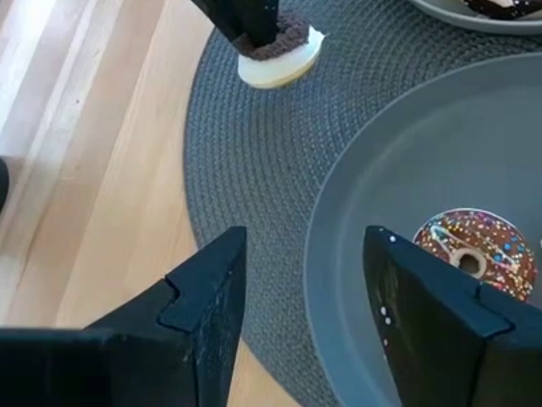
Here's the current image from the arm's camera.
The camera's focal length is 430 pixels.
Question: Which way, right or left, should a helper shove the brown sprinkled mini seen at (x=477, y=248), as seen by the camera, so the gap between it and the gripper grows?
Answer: Right.

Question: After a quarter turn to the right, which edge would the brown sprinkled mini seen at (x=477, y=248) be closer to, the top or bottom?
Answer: Bottom.

